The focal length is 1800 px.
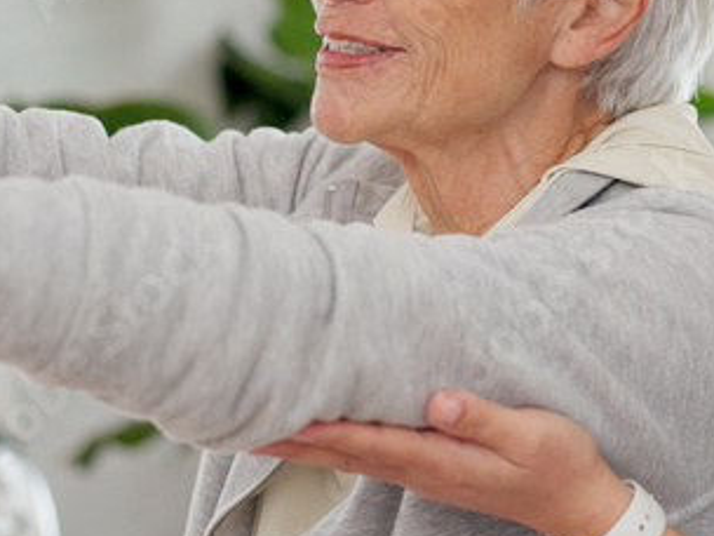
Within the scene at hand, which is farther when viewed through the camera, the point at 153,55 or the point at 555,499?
the point at 153,55

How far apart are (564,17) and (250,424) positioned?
47 cm

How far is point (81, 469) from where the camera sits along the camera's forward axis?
3.11m

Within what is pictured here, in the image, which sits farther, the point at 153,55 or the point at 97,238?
the point at 153,55

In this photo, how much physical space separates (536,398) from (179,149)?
1.71ft

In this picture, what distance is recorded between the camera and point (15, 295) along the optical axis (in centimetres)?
83

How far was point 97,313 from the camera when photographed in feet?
2.77

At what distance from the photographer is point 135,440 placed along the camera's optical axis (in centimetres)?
280

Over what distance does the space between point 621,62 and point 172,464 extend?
82.7 inches

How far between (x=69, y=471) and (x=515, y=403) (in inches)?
88.0

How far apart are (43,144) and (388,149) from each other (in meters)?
0.27

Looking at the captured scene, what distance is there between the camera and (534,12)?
48.6 inches

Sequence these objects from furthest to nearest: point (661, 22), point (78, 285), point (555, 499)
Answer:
point (661, 22) > point (555, 499) > point (78, 285)

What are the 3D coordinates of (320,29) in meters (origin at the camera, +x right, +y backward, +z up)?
(-0.03, -1.30, 0.17)

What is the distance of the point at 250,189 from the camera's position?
143 cm

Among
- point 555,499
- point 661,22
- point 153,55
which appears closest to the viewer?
point 555,499

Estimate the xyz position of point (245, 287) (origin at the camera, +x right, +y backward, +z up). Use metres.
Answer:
(-0.05, -0.87, -0.01)

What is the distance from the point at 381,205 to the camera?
4.63 ft

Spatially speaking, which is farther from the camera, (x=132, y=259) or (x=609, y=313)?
(x=609, y=313)

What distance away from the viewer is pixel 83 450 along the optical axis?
2803mm

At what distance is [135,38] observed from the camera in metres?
3.06

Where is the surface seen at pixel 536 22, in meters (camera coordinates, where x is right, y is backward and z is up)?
(0.12, -1.24, 0.17)

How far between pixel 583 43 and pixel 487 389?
37cm
